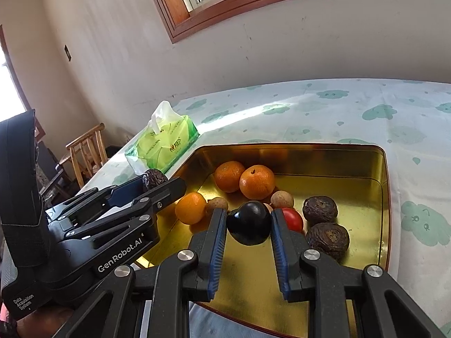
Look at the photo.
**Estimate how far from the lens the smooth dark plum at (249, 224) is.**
11 cm

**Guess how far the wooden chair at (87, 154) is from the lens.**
107 cm

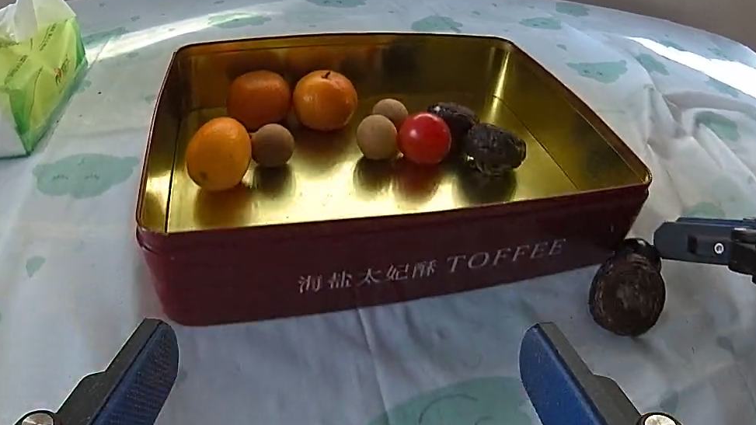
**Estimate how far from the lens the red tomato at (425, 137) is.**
27 cm

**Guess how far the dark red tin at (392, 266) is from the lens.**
19 cm

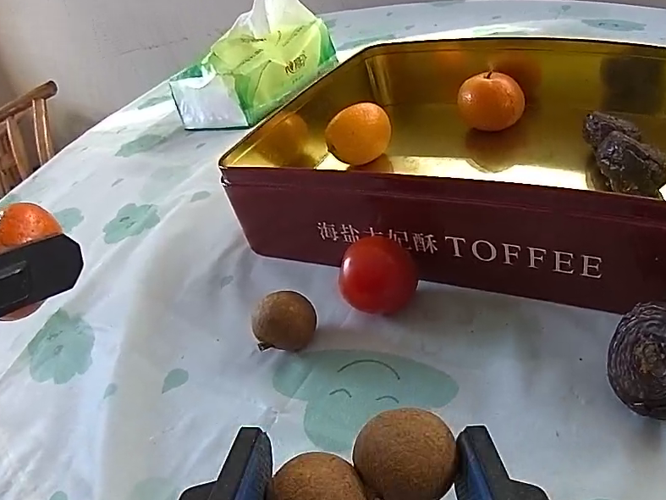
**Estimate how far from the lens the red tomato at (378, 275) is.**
20 cm

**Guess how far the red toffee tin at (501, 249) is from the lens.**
19 cm

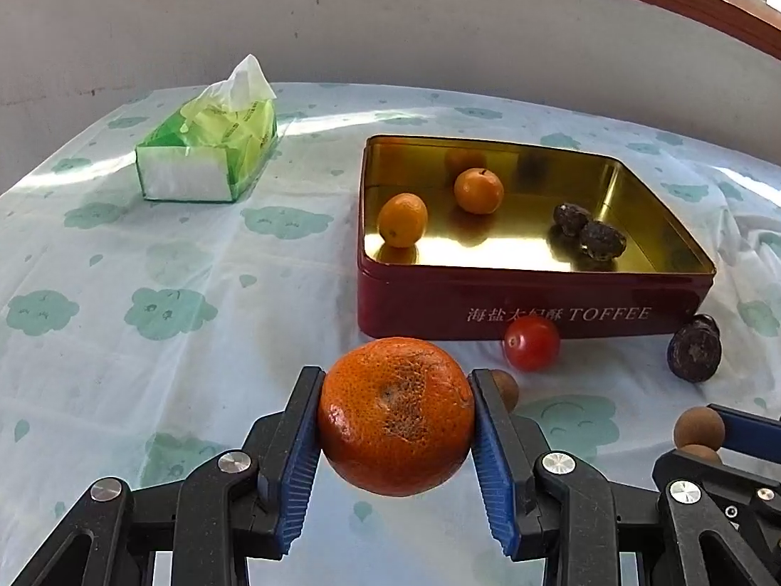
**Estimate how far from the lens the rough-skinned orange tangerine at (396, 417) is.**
9 cm

